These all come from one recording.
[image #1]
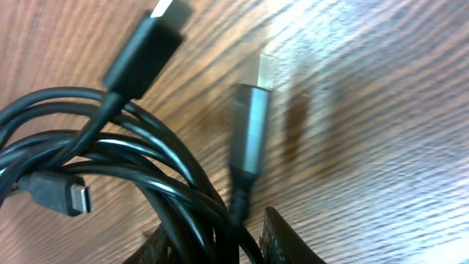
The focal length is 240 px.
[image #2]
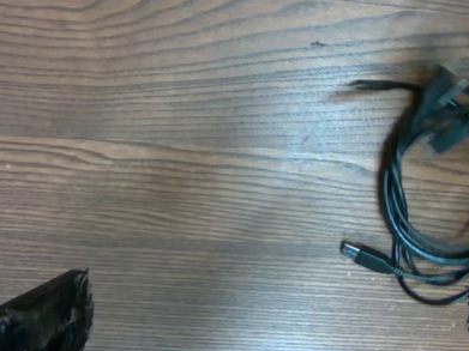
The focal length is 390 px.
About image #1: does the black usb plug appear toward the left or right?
Left.
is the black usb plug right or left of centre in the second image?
Right.
